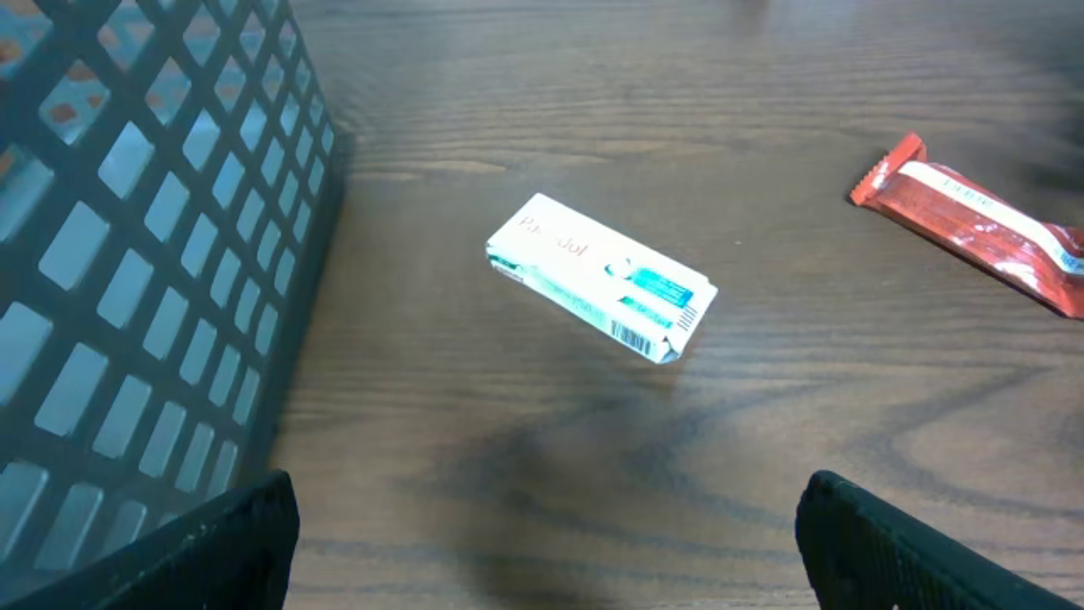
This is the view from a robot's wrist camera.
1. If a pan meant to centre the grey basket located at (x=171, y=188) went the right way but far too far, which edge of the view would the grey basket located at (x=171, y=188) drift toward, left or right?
Right
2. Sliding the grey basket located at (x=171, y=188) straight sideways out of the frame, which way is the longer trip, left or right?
Right
